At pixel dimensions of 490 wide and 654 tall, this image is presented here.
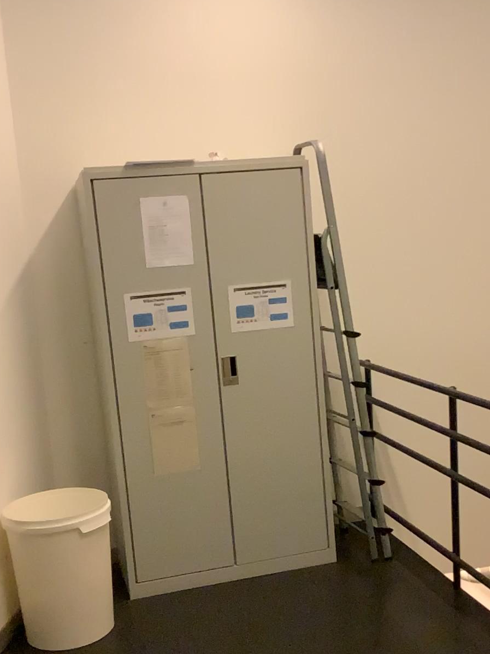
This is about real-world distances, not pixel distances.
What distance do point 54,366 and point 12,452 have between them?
1.72ft

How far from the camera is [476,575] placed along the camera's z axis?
3510 mm

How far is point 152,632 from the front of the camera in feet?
11.5

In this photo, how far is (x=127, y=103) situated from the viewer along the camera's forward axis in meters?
4.23

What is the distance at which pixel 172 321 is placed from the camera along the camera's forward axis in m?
3.83

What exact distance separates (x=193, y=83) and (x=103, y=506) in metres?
2.07

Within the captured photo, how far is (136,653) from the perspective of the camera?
3.34 m

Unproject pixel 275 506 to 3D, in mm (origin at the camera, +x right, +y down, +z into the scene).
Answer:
(142, 837, 4036)

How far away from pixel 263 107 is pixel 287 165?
0.62 meters

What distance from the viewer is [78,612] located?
11.4ft

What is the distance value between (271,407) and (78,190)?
51.4 inches

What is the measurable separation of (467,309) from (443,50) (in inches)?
53.5

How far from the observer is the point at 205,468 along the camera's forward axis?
3.94m

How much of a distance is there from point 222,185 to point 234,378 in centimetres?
86

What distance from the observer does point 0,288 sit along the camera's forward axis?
149 inches

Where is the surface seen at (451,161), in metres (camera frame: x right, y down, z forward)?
(1.10, -0.88, 4.66)

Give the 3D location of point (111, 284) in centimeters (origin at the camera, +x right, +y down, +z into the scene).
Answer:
(-57, -18, 377)

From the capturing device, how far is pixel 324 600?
146 inches
